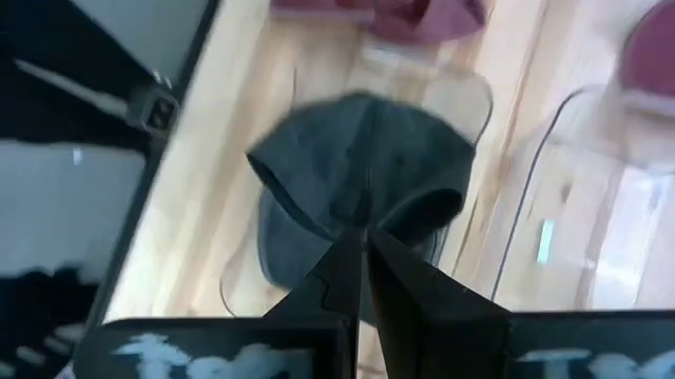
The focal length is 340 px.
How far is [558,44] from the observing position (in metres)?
0.37

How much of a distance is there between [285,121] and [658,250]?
39.0 centimetres

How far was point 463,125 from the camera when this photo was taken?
0.38 meters

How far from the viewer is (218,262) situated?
1.301 feet

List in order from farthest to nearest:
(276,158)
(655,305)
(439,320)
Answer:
(655,305), (276,158), (439,320)

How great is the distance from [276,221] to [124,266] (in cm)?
22.6

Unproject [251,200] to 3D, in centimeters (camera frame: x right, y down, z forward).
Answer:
(-9.8, 1.4, 39.9)

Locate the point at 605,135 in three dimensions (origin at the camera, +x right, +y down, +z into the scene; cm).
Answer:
(28.5, -5.7, 35.9)

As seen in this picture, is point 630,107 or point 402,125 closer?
point 402,125

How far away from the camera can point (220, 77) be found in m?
0.42

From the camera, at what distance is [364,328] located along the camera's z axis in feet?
1.22

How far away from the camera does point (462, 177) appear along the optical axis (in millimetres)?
250

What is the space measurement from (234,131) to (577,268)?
403 millimetres

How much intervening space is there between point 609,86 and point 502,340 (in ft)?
1.45

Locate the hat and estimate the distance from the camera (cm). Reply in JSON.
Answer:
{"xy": [359, 157], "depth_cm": 32.9}

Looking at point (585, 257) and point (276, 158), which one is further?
point (585, 257)

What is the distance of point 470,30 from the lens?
35.6 cm

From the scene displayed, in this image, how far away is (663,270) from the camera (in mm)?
339
